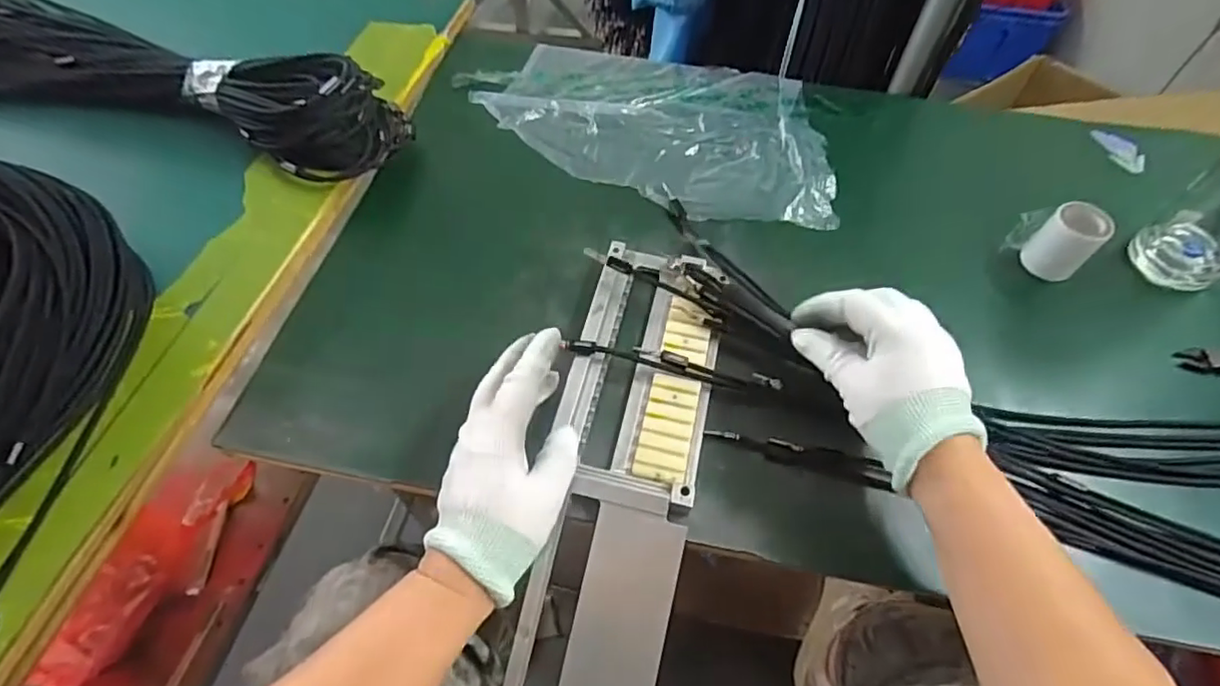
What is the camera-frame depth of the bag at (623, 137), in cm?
58.8
